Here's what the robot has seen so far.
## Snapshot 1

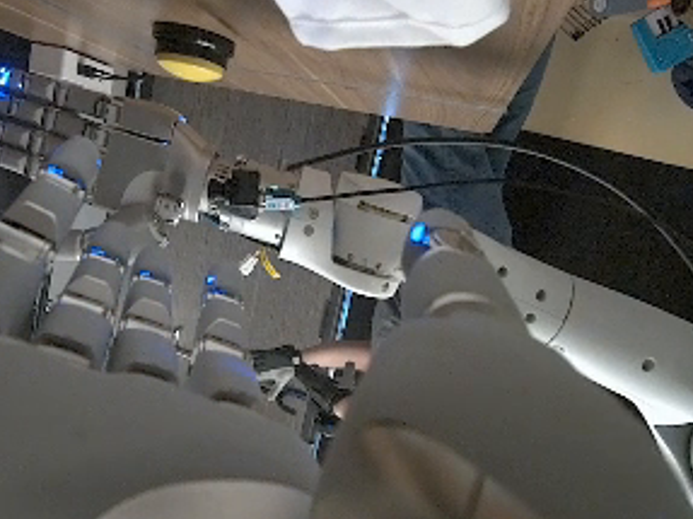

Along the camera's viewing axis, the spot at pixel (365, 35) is 20.4 cm out.
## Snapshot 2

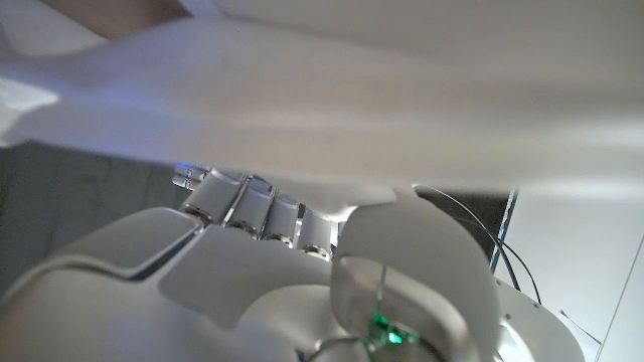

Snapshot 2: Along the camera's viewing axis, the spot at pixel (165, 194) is 83.8 cm out.
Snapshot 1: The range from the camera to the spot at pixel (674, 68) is 136.6 cm.
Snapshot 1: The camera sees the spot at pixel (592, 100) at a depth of 145.0 cm.
